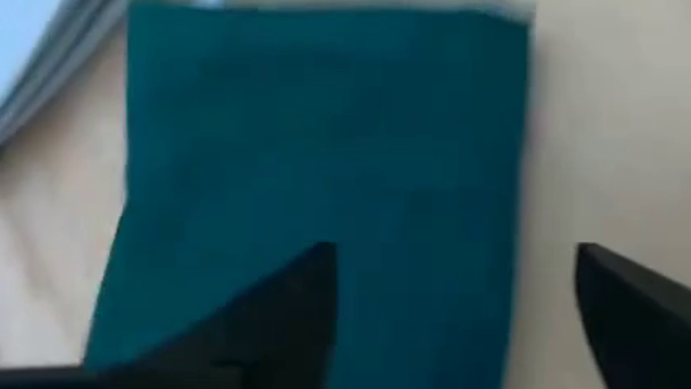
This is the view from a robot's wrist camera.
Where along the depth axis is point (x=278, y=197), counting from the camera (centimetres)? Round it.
17
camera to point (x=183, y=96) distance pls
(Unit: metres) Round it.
0.19
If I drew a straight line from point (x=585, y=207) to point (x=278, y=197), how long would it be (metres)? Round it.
0.09
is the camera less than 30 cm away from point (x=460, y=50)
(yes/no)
yes
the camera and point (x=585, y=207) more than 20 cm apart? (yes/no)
no
